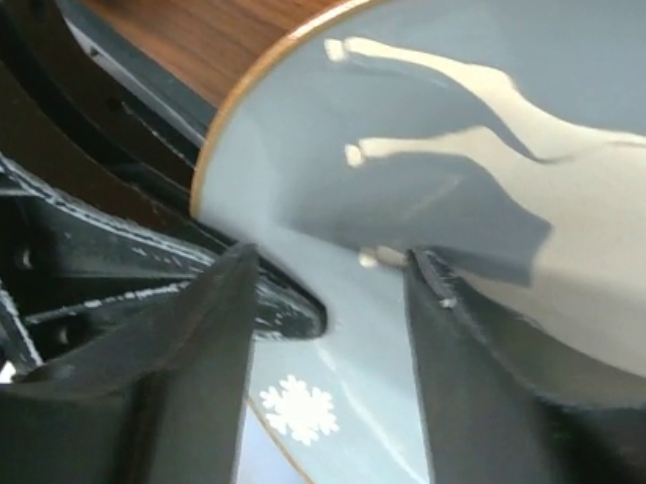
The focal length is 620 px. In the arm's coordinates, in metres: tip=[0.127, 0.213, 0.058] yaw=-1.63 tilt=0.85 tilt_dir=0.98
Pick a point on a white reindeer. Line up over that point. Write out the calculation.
White reindeer: pixel (624, 201)
Where the gripper would land: (368, 232)
Offset right in the picture ≈ 0.052 m
Offset up in the picture ≈ 0.021 m
Picture right, in the arm's axes = (cos(yaw), sin(yaw)) = (cos(-1.63), sin(-1.63)) = (-0.059, -0.998)
Picture up, in the arm's axes = (-sin(yaw), cos(yaw)) = (0.998, -0.059)
Move = offset right × picture right + offset up × picture up = 0.052 × (-0.059, -0.998) + 0.021 × (0.998, -0.059) = (0.018, -0.053) m
New position = tip + move = (0.127, 0.213) + (0.018, -0.053) = (0.145, 0.160) m
Distance to move = √(0.018² + (-0.053)²) = 0.056 m
Already lined up (within 0.02 m)? 0.056 ≥ 0.02, so no
